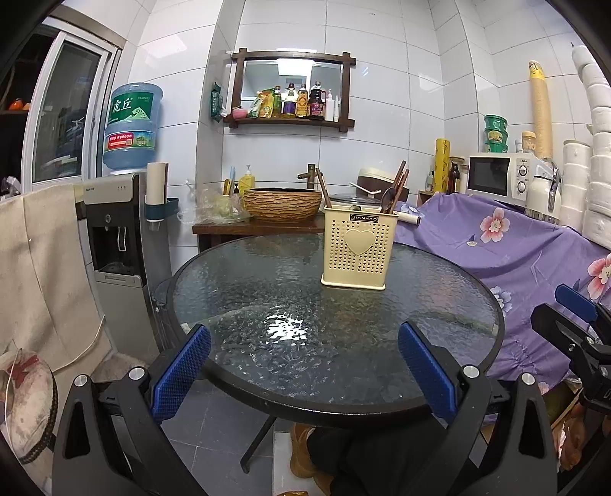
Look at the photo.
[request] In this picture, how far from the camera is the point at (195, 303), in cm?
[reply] 37.8
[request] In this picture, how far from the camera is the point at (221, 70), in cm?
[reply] 94.6
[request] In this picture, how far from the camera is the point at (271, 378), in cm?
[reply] 23.8
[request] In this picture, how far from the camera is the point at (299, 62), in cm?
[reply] 110.7
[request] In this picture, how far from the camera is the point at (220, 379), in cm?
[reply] 22.9
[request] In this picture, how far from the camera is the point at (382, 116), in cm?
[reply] 125.3
